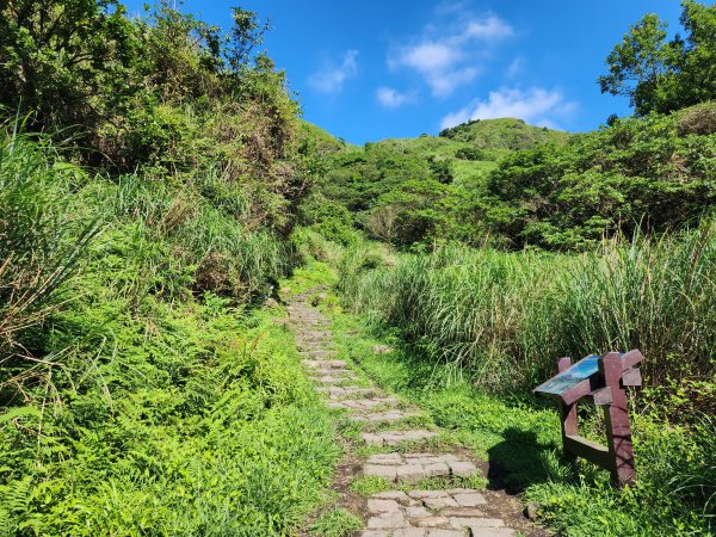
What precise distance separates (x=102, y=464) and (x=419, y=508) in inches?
87.7

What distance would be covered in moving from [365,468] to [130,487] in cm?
189

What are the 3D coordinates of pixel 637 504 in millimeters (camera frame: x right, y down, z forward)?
(1797, 1513, 2648)

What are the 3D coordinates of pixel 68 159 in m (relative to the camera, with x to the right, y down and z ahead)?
(-4.23, -1.60, 6.03)

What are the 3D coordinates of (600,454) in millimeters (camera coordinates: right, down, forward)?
(1774, 1356, 3014)

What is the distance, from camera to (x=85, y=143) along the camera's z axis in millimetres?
6680

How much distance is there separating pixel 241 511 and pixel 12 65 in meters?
5.78

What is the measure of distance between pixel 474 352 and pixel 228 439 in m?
3.61

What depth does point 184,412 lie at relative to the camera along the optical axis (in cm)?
353

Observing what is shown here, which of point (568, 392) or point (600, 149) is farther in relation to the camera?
point (600, 149)

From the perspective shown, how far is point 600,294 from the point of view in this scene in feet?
14.0

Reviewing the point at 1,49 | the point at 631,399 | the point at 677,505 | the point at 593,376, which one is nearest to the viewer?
the point at 677,505

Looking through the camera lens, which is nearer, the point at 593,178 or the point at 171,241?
the point at 171,241

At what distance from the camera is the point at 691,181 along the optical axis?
38.0ft

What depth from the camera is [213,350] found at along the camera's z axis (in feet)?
14.8

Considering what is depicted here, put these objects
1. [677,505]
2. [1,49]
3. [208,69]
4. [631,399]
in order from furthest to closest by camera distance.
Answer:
[208,69]
[1,49]
[631,399]
[677,505]

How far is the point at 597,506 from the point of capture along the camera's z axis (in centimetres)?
273

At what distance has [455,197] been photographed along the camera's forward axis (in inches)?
774

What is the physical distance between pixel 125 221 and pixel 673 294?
19.7 ft

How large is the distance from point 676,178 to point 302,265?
11907mm

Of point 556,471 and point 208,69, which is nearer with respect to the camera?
point 556,471

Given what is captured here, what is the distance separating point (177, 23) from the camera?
880 centimetres

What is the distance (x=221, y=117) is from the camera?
8.66m
